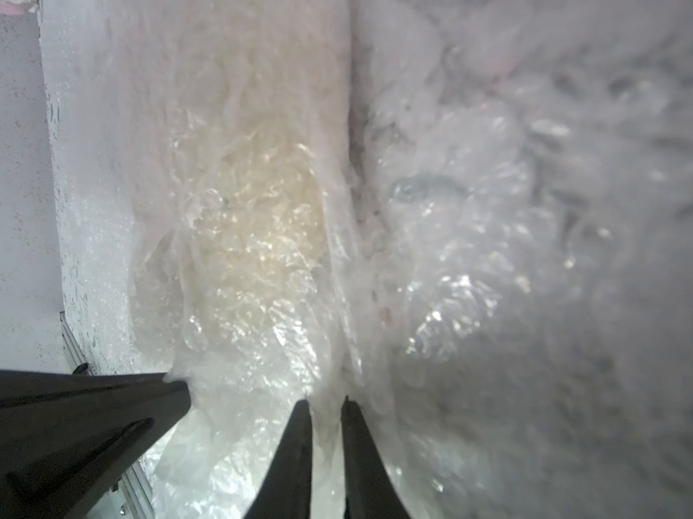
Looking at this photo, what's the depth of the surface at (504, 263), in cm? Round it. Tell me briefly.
The surface at (504, 263) sits 7 cm from the camera.
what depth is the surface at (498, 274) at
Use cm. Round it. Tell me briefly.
Measured from the camera, the surface at (498, 274) is 7 cm away.
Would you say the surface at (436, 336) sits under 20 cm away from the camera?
yep
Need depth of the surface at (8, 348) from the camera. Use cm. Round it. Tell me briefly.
In camera coordinates, the surface at (8, 348) has a depth of 52 cm.
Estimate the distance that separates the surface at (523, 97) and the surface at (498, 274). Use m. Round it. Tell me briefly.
The straight-line distance between the surface at (523, 97) and the surface at (498, 274) is 0.04 m.
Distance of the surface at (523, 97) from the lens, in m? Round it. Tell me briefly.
The range from the camera to the surface at (523, 97) is 0.07 m.
